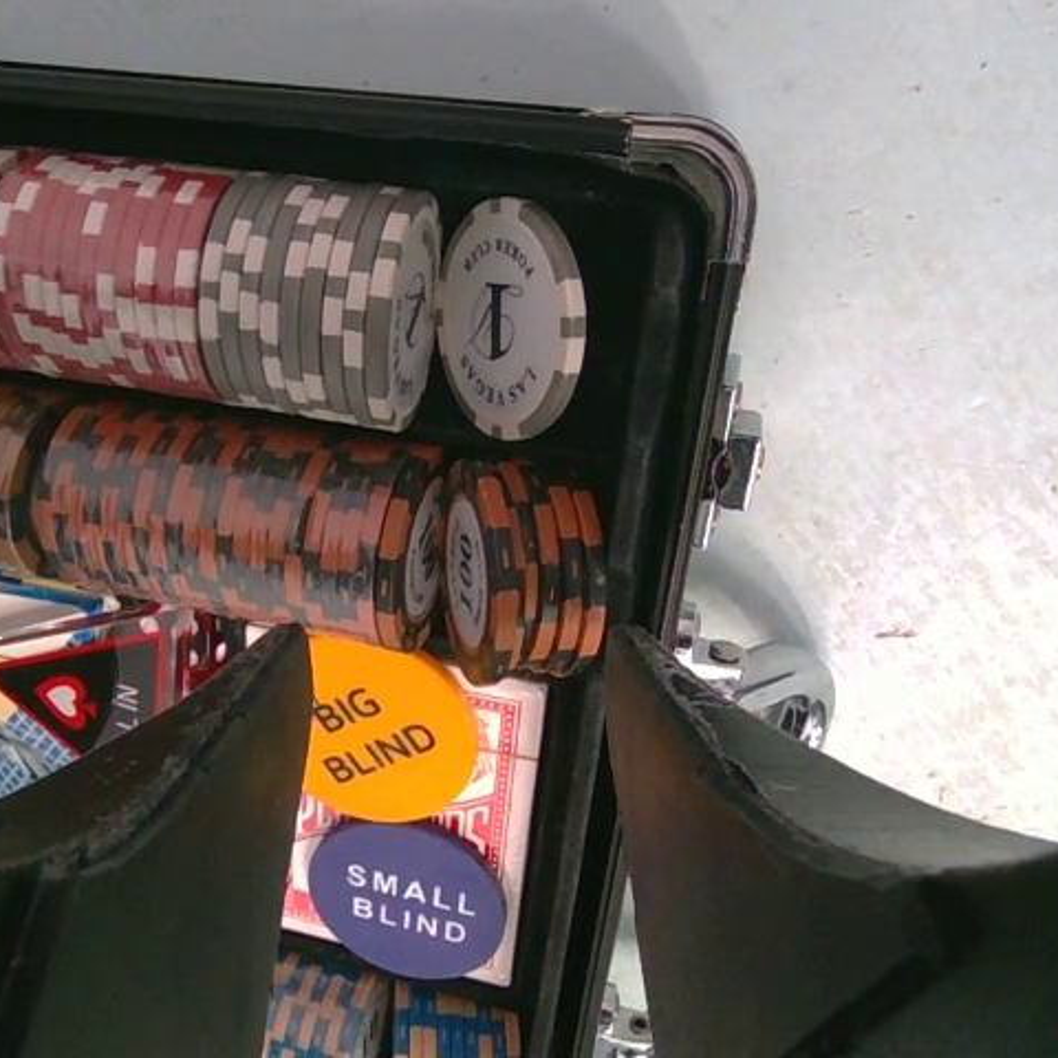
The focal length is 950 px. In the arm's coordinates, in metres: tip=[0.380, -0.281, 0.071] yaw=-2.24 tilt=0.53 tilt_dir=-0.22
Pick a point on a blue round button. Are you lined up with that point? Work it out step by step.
Blue round button: pixel (404, 887)
Going straight down, the gripper lands at: (477, 604)
Gap right in the picture ≈ -0.023 m
Gap up in the picture ≈ -0.084 m
Picture right, in the arm's axes = (cos(yaw), sin(yaw)) = (cos(-2.24), sin(-2.24)) = (-0.620, -0.784)
Picture up, in the arm's axes = (-sin(yaw), cos(yaw)) = (0.784, -0.620)
Move = gap right × picture right + gap up × picture up = -0.023 × (-0.620, -0.784) + (-0.084) × (0.784, -0.620) = (-0.052, 0.070) m
Target = tip + move = (0.380, -0.281) + (-0.052, 0.070) = (0.328, -0.211) m
Distance to move = √((-0.052)² + 0.070²) = 0.087 m
Lined up (within 0.02 m)? 0.087 ≥ 0.02, so no
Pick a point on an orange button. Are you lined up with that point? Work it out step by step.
Orange button: pixel (393, 715)
Going straight down, the gripper lands at: (477, 604)
Gap right in the picture ≈ -0.022 m
Gap up in the picture ≈ -0.035 m
Picture right, in the arm's axes = (cos(yaw), sin(yaw)) = (cos(-2.24), sin(-2.24)) = (-0.620, -0.784)
Picture up, in the arm's axes = (-sin(yaw), cos(yaw)) = (0.784, -0.620)
Move = gap right × picture right + gap up × picture up = -0.022 × (-0.620, -0.784) + (-0.035) × (0.784, -0.620) = (-0.014, 0.039) m
Target = tip + move = (0.380, -0.281) + (-0.014, 0.039) = (0.366, -0.242) m
Distance to move = √((-0.014)² + 0.039²) = 0.041 m
Lined up (within 0.02 m)? 0.041 ≥ 0.02, so no
